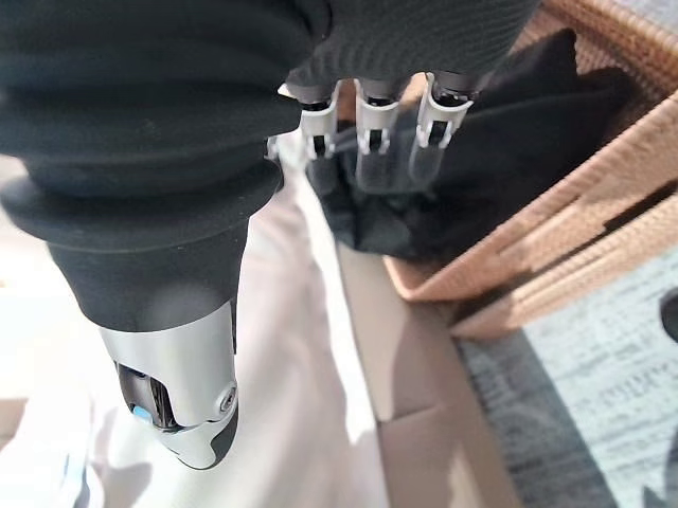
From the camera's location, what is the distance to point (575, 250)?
1.159 feet

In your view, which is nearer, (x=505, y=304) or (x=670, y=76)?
(x=670, y=76)

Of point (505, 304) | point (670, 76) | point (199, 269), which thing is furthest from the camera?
point (505, 304)

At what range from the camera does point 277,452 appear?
0.29 metres

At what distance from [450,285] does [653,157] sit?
190 millimetres

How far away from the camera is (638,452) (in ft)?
1.23

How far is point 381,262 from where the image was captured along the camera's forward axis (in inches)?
16.67

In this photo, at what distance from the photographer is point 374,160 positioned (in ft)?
0.55

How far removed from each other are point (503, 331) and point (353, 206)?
28.9cm

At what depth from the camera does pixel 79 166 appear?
47 mm

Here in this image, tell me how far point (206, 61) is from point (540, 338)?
54.6 centimetres

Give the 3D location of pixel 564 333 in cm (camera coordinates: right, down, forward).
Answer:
(32.1, 8.8, 45.4)

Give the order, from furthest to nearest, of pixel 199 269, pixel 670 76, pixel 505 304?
pixel 505 304 → pixel 670 76 → pixel 199 269

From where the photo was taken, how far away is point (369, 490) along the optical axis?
0.999 ft

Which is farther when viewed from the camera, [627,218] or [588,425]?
[588,425]

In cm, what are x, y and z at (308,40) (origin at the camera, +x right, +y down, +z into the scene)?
(-0.3, -4.1, 6.1)

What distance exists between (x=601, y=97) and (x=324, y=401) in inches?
15.80

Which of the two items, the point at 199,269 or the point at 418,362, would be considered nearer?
the point at 199,269

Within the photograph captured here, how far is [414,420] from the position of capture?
1.077 feet

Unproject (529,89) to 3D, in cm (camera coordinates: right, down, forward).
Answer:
(20.5, -18.0, 34.0)

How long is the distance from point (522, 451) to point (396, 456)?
25.2 cm

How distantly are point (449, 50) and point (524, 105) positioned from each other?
323mm

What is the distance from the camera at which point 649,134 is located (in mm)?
240
